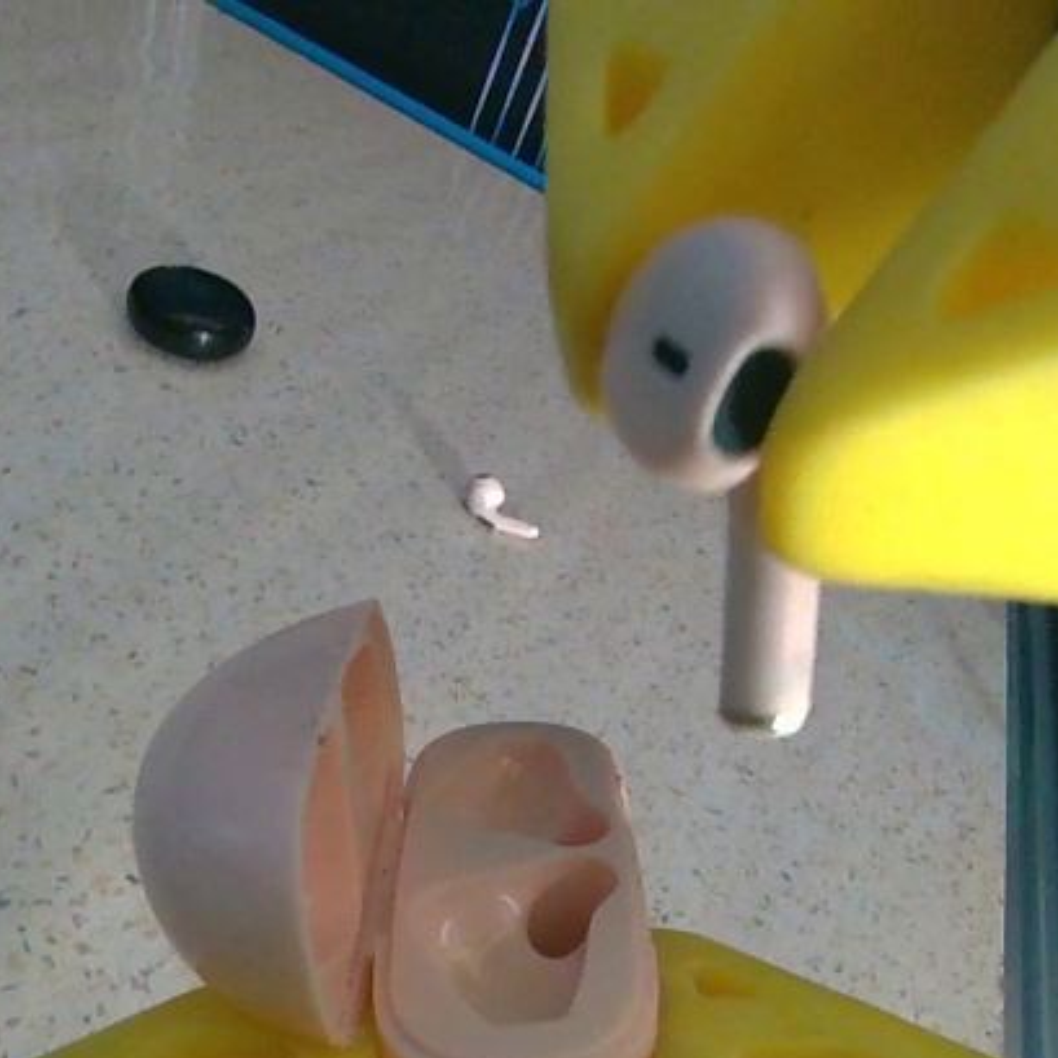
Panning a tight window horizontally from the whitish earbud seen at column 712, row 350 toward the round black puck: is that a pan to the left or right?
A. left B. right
A
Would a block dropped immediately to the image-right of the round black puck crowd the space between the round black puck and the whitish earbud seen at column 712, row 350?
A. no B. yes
B
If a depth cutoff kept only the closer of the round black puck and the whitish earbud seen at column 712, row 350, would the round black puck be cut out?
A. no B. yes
B
